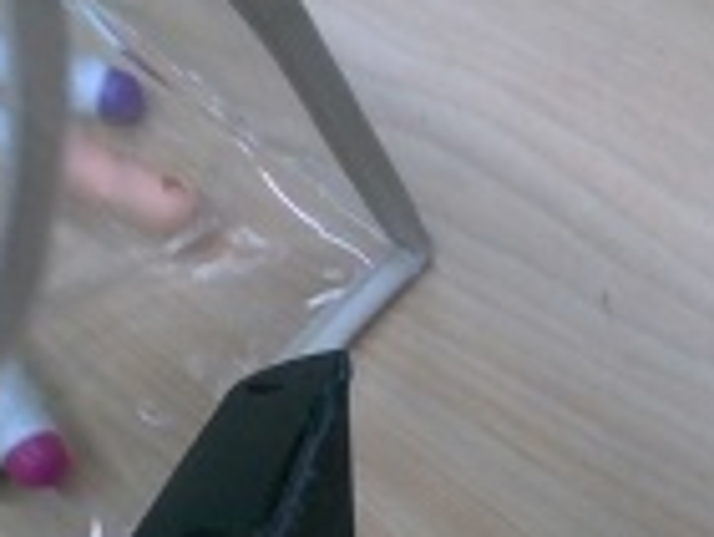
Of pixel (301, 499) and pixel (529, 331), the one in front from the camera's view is pixel (301, 499).
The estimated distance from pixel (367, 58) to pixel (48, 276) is 11.0 cm.
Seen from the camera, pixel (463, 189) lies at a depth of 30.9 cm.
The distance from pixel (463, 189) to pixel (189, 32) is 10.0 cm.
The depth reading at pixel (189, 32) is 34.7 cm.
